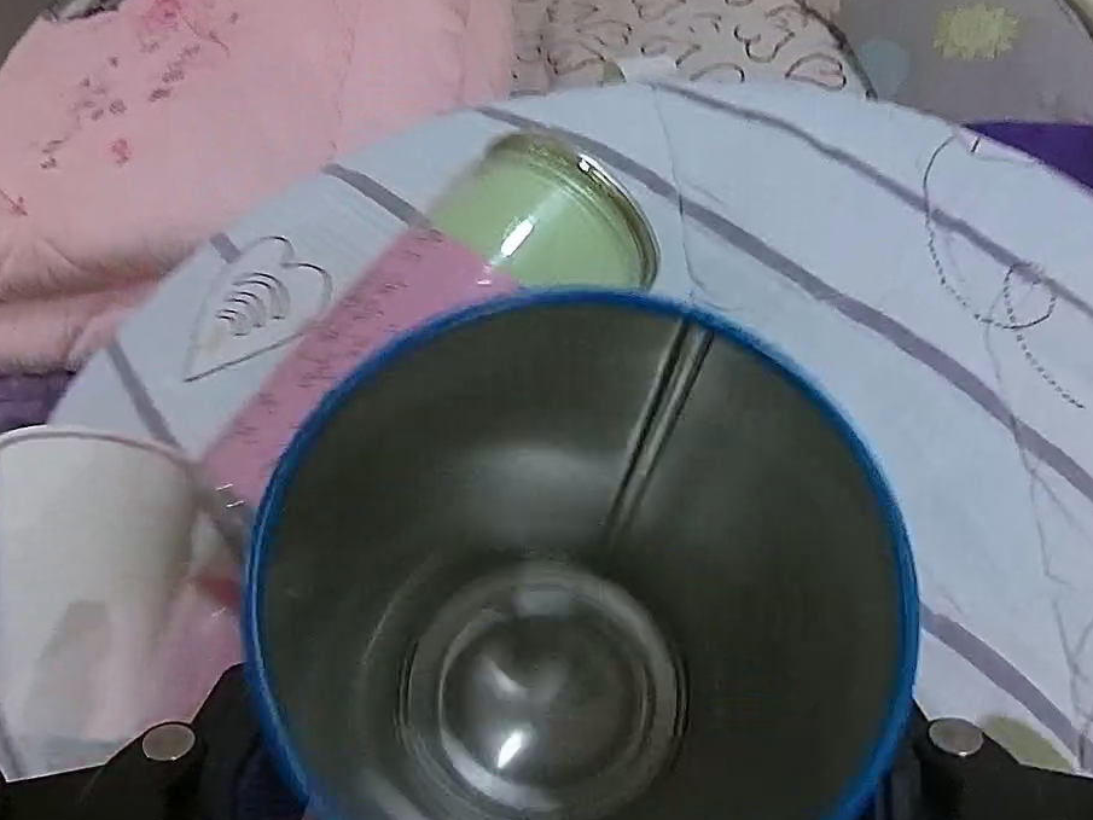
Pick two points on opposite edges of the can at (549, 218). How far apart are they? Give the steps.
Physical size ~ 6.0 cm
Edges: (475, 167), (648, 285)
Apparent size = sqrt((648 - 475)**2 + (285 - 167)**2) = 209 px
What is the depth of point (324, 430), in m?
0.09
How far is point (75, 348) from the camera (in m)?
0.70
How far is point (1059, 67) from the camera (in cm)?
65.8
